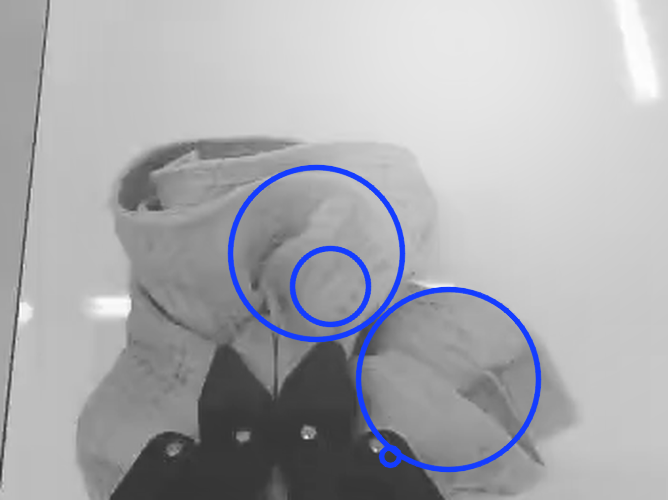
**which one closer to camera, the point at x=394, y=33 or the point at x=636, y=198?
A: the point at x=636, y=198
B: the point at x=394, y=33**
A

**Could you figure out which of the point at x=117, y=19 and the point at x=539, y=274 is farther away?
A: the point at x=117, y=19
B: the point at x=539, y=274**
A

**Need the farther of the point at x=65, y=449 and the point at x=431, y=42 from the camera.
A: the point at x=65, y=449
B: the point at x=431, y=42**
B

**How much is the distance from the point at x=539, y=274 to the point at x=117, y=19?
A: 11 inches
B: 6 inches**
A

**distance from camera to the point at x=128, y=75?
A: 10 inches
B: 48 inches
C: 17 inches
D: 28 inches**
A

